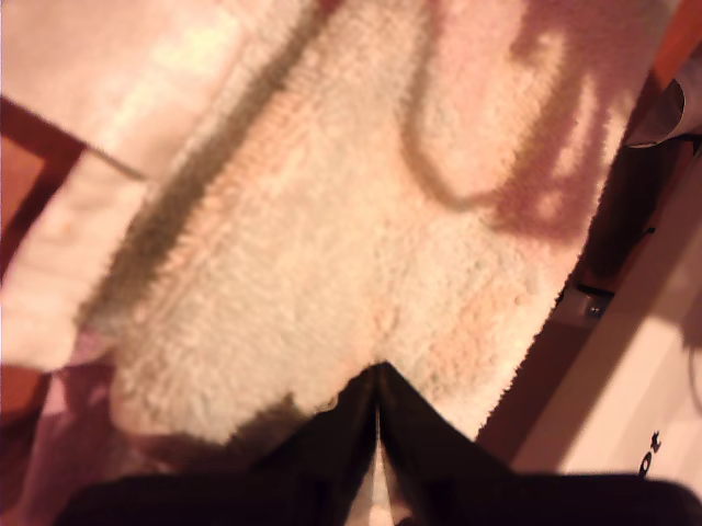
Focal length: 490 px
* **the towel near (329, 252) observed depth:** 4.3in
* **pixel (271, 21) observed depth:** 3.6in
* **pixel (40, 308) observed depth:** 3.1in
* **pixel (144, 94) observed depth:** 3.2in
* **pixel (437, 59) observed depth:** 4.7in
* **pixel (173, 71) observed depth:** 3.3in
